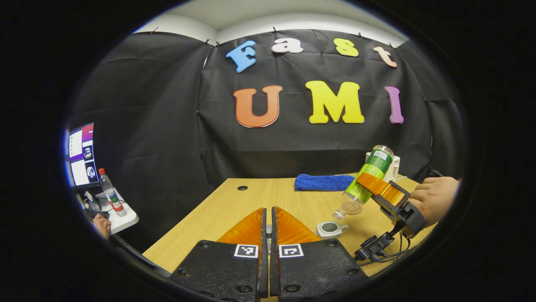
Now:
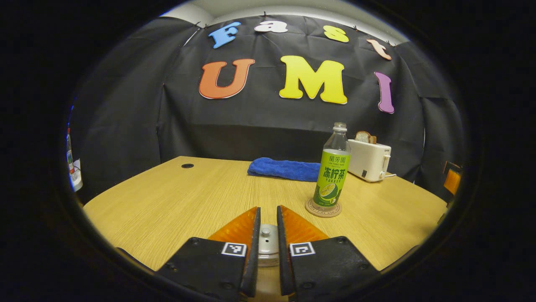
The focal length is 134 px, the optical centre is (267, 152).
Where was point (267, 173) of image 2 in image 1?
[309, 188]
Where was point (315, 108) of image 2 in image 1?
[340, 130]
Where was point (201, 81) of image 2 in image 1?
[236, 109]
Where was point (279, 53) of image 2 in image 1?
[302, 78]
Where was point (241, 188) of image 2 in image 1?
[294, 202]
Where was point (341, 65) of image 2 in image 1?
[356, 85]
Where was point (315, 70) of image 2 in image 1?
[336, 94]
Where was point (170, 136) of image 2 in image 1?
[214, 161]
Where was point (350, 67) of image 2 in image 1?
[364, 85]
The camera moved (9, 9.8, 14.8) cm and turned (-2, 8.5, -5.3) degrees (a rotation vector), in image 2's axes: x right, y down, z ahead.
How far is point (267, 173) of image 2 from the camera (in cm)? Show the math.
In image 1: (309, 188)
Lens distortion: too large to triangulate
Depth by eye ~ 43.4 cm
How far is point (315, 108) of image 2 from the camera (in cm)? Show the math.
In image 1: (340, 130)
Lens distortion: too large to triangulate
Depth by eye ~ 54.8 cm
